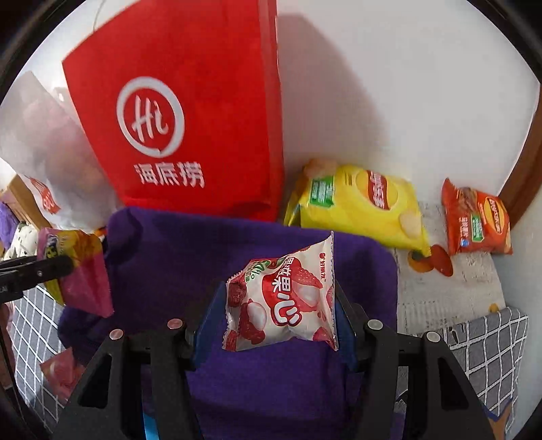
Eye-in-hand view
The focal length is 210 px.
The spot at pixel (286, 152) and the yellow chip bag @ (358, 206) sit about one hundred twenty-six millimetres from each other.
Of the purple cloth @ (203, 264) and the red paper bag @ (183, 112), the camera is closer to the red paper bag.
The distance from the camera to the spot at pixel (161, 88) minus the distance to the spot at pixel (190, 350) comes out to fifty-seven millimetres.
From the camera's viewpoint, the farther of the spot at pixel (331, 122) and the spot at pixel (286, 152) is the spot at pixel (286, 152).
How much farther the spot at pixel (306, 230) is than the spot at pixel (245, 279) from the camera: one hundred one millimetres.
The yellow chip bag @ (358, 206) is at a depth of two hundred nineteen millimetres.
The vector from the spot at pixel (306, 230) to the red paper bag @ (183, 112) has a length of one hundred fifty-nine millimetres.
